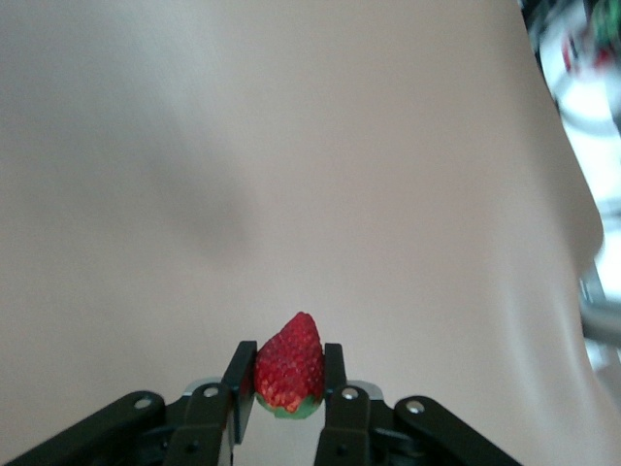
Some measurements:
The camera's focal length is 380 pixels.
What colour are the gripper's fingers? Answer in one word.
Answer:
Black
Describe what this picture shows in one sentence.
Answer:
A black two-fingered gripper holds a red strawberry in front of a smooth, pale beige surface, with a bright, blurry background at the right edge.
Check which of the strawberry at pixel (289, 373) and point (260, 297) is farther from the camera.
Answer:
Point (260, 297).
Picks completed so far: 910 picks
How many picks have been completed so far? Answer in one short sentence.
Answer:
So far, 910 picks have been completed.
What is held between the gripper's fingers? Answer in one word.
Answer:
Strawberry
